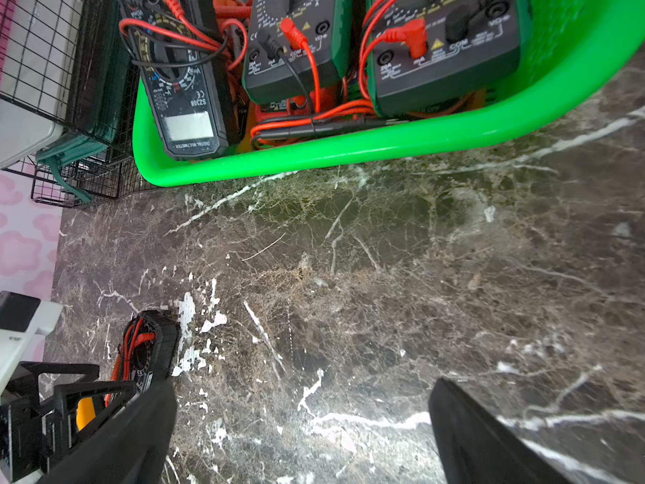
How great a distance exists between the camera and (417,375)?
0.718ft

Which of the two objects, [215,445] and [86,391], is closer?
[86,391]

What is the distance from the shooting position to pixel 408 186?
0.240 m

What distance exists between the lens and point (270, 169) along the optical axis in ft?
0.613

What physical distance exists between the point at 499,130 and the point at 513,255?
0.351 ft

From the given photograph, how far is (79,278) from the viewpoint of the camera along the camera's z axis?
1.641ft

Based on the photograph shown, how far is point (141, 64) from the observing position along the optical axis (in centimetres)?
19.2

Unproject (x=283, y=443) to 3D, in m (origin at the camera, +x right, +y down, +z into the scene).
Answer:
(-0.039, 0.184, 0.262)

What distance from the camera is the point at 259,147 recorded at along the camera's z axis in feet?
0.735

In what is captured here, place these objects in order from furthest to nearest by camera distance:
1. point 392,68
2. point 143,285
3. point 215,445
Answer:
1. point 143,285
2. point 215,445
3. point 392,68

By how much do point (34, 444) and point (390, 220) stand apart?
355 mm

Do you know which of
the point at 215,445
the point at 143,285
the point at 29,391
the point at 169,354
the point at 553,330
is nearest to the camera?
the point at 553,330

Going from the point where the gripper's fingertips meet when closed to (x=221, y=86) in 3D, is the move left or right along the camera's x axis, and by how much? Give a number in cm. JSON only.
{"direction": "left", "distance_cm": 7.2}

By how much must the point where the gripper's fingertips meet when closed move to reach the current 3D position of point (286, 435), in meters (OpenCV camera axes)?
(-0.029, 0.125, 0.167)

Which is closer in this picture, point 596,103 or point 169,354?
point 596,103

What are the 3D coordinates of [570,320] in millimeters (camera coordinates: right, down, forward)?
(156, 46, 185)

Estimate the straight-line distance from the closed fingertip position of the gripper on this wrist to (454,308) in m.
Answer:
0.159

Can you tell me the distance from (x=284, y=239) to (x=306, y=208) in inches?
1.57

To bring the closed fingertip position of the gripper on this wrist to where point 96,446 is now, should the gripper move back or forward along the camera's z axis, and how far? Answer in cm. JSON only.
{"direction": "back", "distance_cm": 3.3}

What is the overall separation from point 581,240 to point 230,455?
0.359 m

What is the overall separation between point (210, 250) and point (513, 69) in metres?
0.325

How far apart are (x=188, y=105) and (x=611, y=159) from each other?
292 millimetres

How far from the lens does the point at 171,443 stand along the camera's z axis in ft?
1.082

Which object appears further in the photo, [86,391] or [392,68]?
[86,391]

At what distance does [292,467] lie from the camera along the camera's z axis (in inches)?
10.04

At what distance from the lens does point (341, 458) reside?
237 millimetres

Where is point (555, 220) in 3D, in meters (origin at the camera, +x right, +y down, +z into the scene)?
(0.155, -0.014, 0.195)
